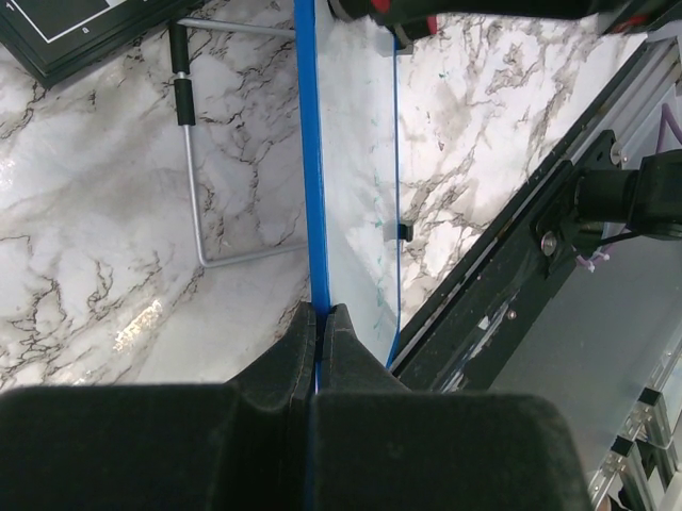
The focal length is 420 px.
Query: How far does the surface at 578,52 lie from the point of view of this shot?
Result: 481 mm
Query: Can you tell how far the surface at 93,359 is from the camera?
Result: 248 mm
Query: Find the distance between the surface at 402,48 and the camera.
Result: 326 mm
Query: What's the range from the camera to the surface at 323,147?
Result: 129 mm
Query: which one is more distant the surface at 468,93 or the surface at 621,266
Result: the surface at 621,266
